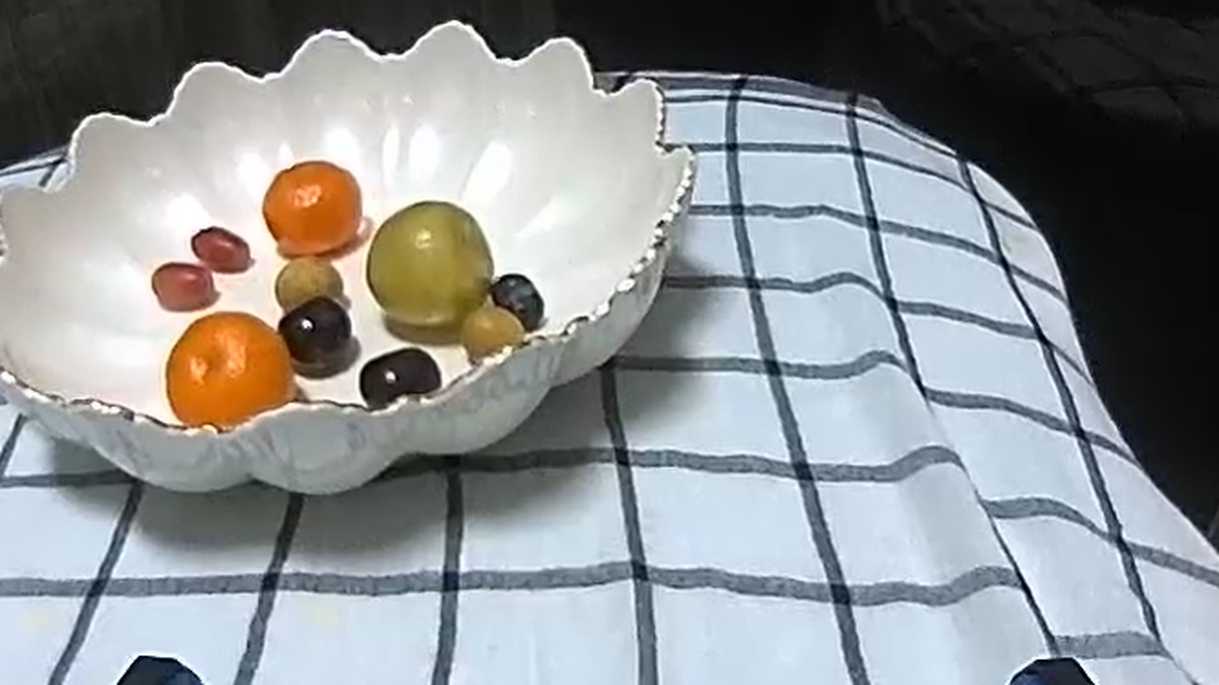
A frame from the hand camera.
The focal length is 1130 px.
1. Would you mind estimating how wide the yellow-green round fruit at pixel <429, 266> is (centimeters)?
I'd estimate 4.8 cm.
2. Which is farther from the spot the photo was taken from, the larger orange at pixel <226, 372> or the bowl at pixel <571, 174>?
The bowl is more distant.
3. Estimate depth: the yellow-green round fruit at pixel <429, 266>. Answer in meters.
Close to 0.408 m.
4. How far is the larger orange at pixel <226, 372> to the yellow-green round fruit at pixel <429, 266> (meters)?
Straight line: 0.085 m.
